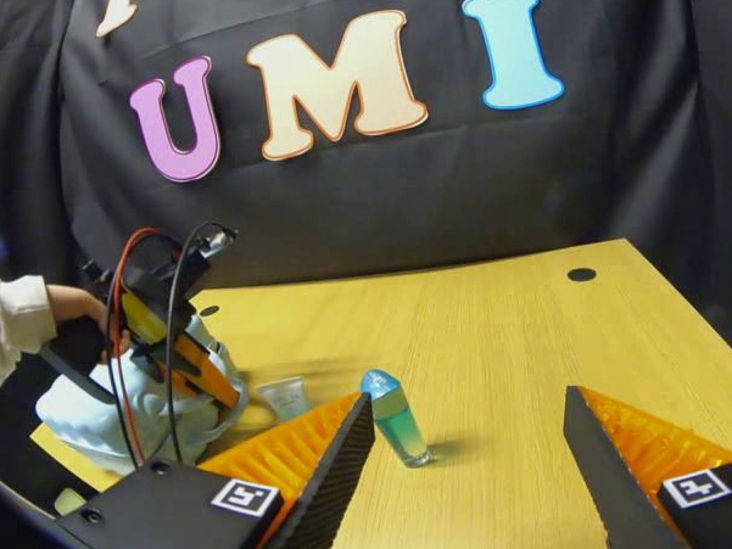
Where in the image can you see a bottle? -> (397, 418)
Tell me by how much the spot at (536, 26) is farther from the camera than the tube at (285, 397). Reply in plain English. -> The offset in depth of the spot at (536, 26) relative to the tube at (285, 397) is 23.8 centimeters.
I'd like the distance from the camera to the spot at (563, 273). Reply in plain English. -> The depth at the spot at (563, 273) is 69.6 centimeters.
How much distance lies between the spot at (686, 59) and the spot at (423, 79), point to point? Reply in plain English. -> The spot at (423, 79) lies at a distance from the spot at (686, 59) of about 64.6 centimeters.
